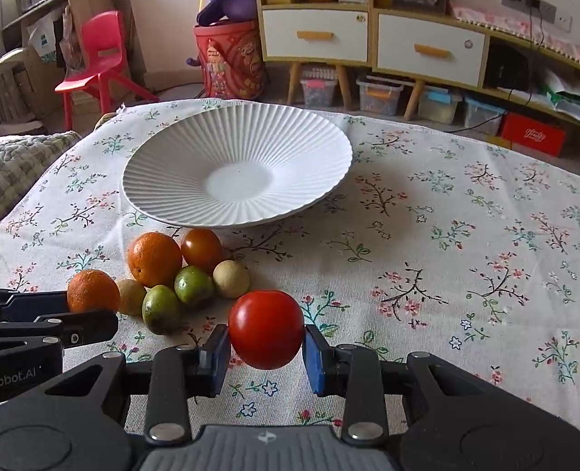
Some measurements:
From the camera, how far is the surface at (536, 271), in centimetres? Digits only.
Answer:
23.8
From the camera, how far is the surface at (473, 168), in centimetres? Digits only.
Answer:
35.1
Which is farther out, the surface at (47, 55) or the surface at (536, 351)?
Answer:
surface at (47, 55)
how far away is the surface at (1, 324) from the camera in this shot
Use centimetres. Digits only.
Answer:
9.7
Give the depth of the surface at (354, 86) relative to the camera. Use centimetres. Digits only.
Answer:
114.5
Camera-to-surface at (365, 376) range, in centimetres? Digits only.
Answer:
7.8
